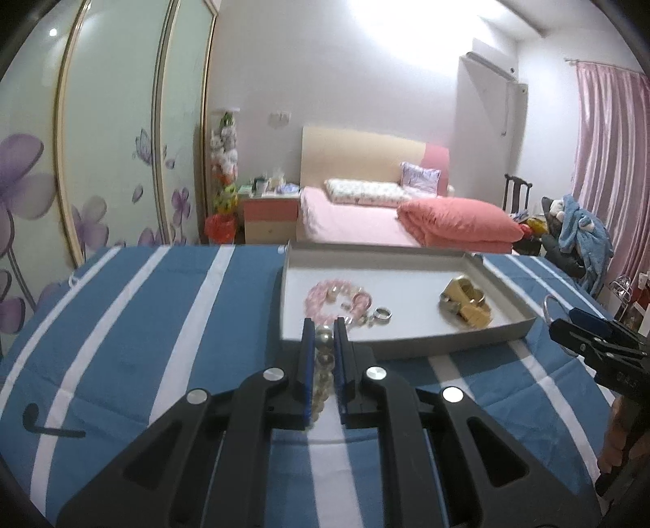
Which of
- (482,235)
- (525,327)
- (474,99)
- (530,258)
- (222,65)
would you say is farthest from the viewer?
(474,99)

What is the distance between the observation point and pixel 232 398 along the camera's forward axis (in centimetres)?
6.3

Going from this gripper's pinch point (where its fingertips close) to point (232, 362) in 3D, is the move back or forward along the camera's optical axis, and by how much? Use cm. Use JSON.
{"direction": "forward", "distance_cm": 8.0}

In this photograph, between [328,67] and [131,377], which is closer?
[131,377]

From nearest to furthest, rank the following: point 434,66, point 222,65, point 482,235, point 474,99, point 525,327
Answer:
point 525,327 < point 482,235 < point 222,65 < point 434,66 < point 474,99

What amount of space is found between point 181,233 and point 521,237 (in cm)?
227.6

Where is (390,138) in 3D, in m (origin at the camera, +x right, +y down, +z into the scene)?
(0.603, -1.152, 2.007)

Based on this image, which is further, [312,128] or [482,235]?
[312,128]

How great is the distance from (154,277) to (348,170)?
2018mm

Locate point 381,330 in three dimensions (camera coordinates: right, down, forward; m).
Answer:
(0.064, 0.073, 0.266)

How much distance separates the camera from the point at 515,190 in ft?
6.505

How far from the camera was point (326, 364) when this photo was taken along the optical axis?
11.1 cm

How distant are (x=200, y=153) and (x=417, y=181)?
1.935 meters

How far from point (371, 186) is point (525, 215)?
166.2 cm

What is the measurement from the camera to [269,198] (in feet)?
6.048

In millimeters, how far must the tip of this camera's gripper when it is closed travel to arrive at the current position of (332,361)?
23

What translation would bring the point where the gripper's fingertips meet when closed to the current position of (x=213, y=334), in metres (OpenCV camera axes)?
(-0.118, 0.038, 0.109)

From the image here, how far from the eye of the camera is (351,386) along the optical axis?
7.5 cm

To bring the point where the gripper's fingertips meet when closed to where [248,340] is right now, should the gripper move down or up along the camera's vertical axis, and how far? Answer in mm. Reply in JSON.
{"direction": "down", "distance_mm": 42}

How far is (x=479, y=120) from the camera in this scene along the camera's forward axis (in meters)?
2.026

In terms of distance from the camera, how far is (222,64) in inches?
59.49

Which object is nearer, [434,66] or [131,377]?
[131,377]

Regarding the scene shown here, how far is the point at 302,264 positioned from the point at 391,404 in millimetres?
320

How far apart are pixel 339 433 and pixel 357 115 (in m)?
2.312

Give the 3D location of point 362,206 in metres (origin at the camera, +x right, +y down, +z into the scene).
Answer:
(0.279, -0.429, 1.796)

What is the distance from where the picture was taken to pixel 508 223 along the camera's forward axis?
116.3 centimetres

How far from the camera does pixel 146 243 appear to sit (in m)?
1.117
